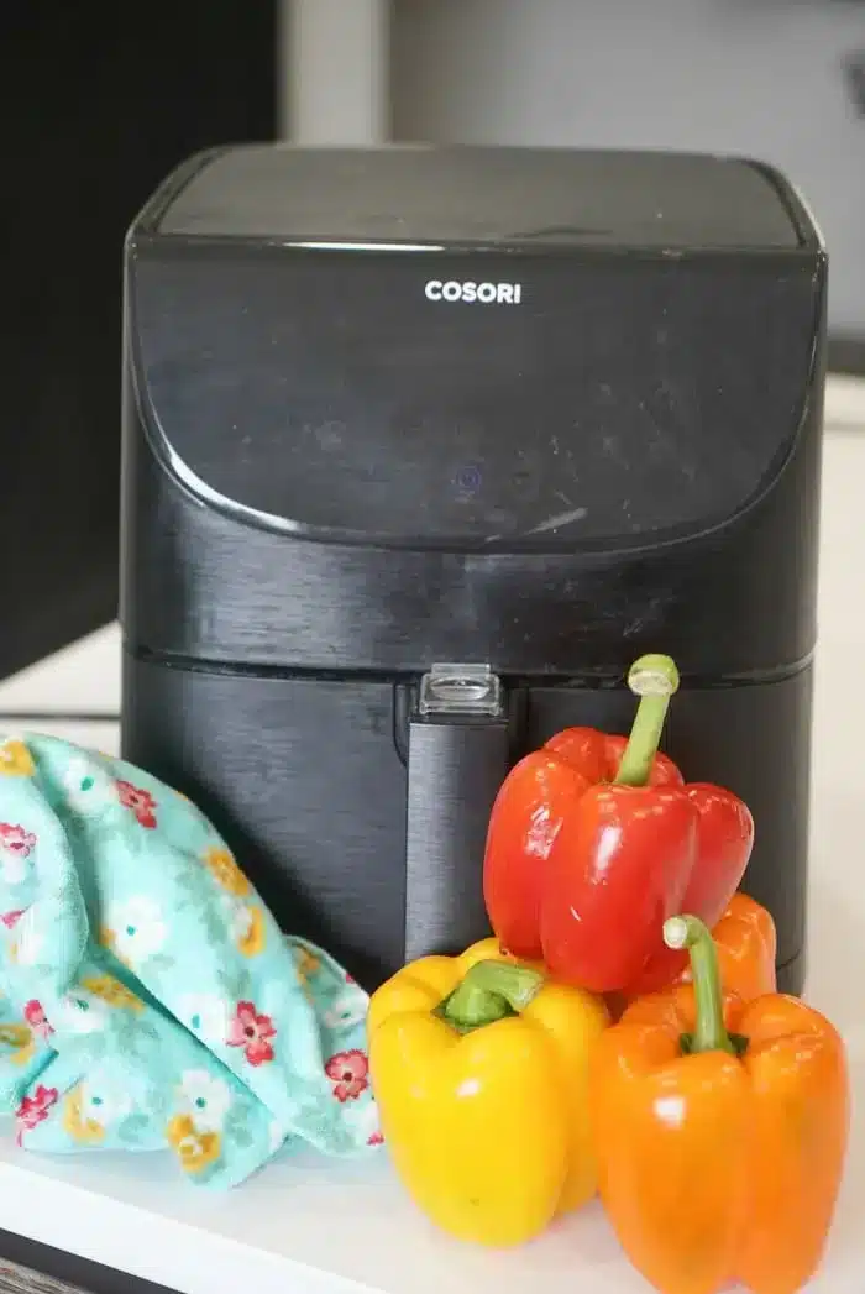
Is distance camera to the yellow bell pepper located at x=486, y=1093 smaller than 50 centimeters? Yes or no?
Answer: no
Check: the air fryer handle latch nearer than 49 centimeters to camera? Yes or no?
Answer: no
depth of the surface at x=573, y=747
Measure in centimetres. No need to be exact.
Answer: 83 centimeters
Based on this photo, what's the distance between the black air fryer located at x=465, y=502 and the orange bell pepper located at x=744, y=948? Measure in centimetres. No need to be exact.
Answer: 19 centimeters
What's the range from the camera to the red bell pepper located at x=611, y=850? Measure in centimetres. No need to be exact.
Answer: 78 centimeters
